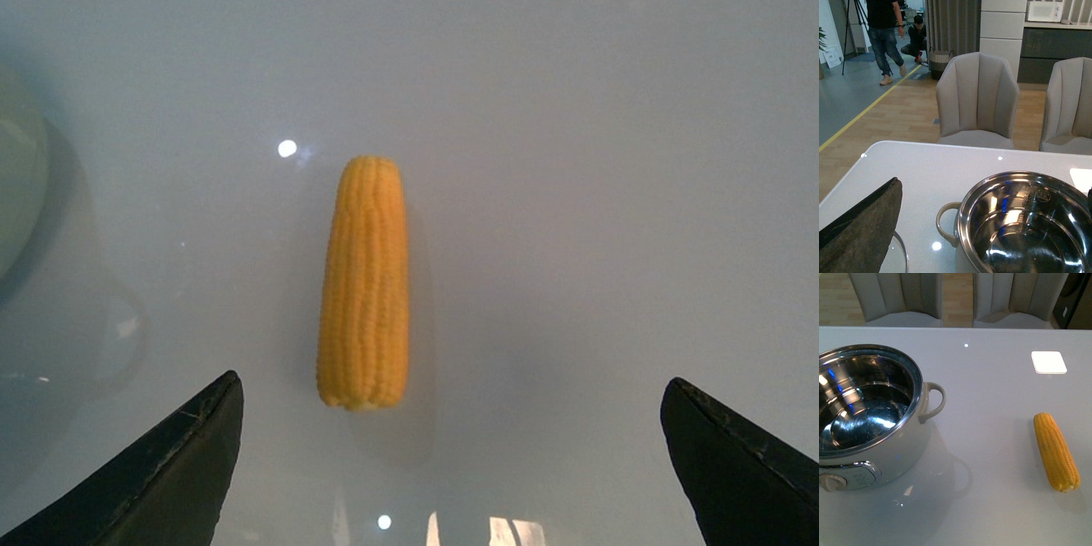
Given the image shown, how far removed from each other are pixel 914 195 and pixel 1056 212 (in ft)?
1.175

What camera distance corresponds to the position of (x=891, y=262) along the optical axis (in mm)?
448

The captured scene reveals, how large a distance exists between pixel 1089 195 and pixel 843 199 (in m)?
0.628

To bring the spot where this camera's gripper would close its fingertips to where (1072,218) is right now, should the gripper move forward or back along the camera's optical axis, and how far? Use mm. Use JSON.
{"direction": "forward", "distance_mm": 293}

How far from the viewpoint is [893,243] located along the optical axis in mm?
479

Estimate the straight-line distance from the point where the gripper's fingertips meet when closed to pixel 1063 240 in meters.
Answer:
0.391

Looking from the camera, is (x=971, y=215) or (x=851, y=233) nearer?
(x=851, y=233)

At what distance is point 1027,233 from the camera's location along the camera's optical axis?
430mm

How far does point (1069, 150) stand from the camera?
1.251m

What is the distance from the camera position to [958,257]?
13.57 inches

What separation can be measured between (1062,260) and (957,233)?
20.6 centimetres

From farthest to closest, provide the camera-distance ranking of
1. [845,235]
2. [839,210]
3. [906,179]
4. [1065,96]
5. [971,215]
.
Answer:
[1065,96] → [906,179] → [839,210] → [971,215] → [845,235]

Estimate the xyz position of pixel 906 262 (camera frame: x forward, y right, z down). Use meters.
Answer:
(0.441, -0.094, 0.245)

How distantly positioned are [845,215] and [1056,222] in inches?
17.08

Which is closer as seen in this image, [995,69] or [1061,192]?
[1061,192]

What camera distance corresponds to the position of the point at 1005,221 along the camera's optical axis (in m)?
0.441

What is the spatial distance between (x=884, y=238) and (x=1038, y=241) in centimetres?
41.1

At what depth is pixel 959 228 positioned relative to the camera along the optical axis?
0.346 metres

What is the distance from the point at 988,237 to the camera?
423 mm

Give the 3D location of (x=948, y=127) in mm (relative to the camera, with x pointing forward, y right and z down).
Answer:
(1449, -42, -55)

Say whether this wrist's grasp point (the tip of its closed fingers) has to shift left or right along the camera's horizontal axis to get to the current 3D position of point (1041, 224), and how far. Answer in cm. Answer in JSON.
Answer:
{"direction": "right", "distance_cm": 15.3}

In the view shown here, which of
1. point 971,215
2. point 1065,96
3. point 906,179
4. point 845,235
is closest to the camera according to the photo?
point 845,235

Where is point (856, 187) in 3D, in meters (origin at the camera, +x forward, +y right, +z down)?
(0.640, -0.271, 0.140)

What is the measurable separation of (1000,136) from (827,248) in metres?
1.397

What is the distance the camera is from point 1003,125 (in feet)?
4.538

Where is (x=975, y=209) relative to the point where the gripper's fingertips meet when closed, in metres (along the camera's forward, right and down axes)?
(0.297, 0.019, 0.106)

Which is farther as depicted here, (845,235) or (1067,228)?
(1067,228)
